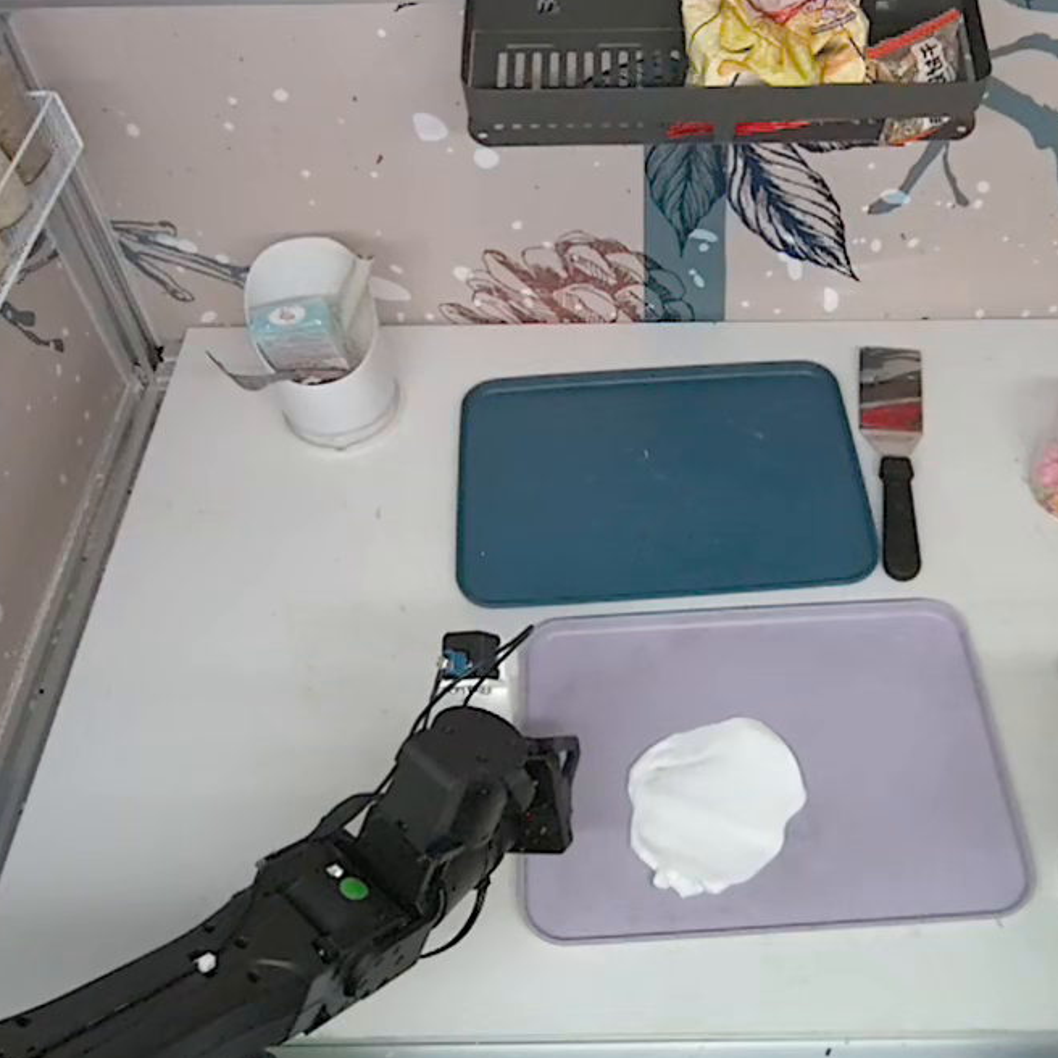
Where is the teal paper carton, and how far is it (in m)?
(302, 337), 1.063 m
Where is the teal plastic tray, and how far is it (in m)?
(603, 484), 1.106 m
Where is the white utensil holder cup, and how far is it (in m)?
(355, 408), 1.114 m
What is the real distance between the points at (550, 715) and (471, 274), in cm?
48.7
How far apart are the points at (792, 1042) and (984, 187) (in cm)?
79.3
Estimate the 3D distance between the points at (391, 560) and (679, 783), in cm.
33.4
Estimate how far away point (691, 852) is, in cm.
87.9
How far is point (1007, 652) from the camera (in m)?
0.990
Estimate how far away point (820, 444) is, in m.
1.135
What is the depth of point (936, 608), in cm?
102.4
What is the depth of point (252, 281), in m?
1.073
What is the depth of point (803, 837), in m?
0.891
